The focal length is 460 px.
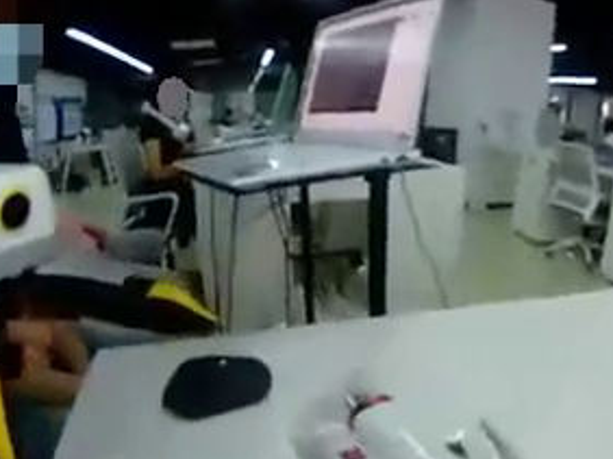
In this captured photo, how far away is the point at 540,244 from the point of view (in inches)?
136.27

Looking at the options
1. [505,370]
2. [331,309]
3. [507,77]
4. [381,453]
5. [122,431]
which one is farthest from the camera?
[507,77]

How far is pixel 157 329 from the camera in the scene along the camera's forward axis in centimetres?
29.0

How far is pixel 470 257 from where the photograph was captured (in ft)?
10.437

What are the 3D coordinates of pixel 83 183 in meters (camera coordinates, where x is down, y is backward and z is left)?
(-0.626, -5.022, 2.710)

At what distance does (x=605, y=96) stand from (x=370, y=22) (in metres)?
4.925

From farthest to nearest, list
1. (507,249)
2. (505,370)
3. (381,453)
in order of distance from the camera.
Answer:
(507,249) > (505,370) > (381,453)

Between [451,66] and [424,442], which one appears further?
[451,66]

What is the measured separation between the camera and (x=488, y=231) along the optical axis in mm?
3892

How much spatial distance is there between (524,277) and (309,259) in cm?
179.7

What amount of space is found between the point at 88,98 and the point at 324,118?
510.6cm

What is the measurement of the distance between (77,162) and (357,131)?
5191 mm

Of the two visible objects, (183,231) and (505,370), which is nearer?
(505,370)

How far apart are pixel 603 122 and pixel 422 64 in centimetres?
491.5

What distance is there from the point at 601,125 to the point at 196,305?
5321 millimetres

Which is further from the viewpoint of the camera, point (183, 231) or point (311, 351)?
point (183, 231)

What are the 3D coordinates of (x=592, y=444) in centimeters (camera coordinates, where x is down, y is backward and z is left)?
(16.6, -27.3, -21.6)

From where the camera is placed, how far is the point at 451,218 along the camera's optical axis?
2.023 meters

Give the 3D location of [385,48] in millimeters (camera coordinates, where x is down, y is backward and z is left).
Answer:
(-275, -648, -104)

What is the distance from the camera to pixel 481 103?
13.866ft

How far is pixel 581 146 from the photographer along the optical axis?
2.882 m

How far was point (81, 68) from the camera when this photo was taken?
15.547 ft

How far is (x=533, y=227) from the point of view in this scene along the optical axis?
11.383ft
